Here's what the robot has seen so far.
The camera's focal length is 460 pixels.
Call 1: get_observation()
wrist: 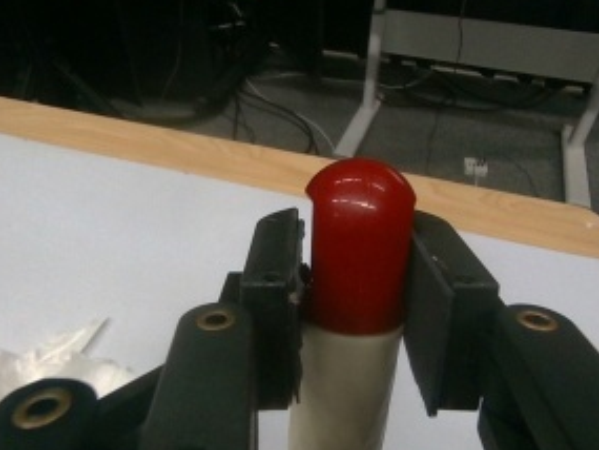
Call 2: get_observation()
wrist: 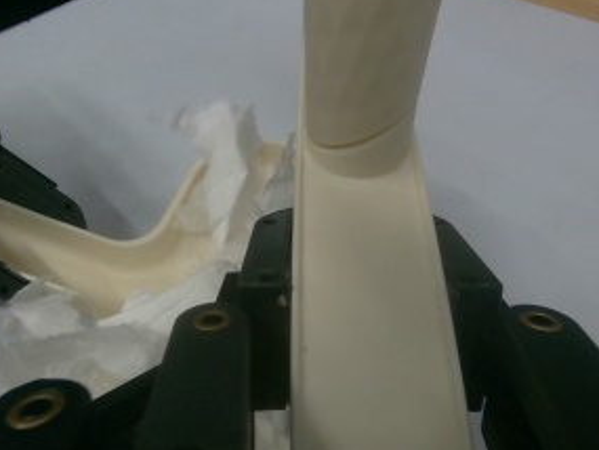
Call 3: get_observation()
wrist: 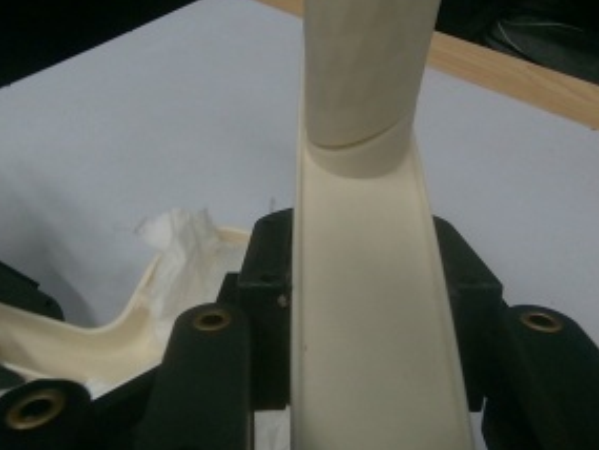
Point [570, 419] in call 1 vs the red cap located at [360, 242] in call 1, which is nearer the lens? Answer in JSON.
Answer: {"answer": "point [570, 419] in call 1"}
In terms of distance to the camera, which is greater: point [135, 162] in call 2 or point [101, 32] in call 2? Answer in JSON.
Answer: {"answer": "point [101, 32] in call 2"}
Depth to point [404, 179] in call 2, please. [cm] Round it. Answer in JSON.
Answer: {"answer_cm": 10}
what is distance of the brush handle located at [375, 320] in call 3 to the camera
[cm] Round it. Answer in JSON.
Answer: {"answer_cm": 8}
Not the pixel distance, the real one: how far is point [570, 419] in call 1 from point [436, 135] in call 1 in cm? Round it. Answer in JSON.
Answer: {"answer_cm": 173}
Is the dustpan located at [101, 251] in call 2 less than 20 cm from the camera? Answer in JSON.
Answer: {"answer": true}
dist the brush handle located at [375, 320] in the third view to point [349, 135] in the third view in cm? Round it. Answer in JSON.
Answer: {"answer_cm": 4}
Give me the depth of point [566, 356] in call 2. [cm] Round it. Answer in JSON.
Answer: {"answer_cm": 6}
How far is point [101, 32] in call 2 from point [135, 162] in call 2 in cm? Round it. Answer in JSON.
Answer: {"answer_cm": 16}
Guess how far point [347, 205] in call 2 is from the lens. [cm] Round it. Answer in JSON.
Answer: {"answer_cm": 9}
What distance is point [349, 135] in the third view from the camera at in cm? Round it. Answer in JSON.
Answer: {"answer_cm": 9}
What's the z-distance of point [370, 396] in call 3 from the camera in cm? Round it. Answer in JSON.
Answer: {"answer_cm": 7}
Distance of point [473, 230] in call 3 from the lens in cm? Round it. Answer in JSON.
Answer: {"answer_cm": 27}
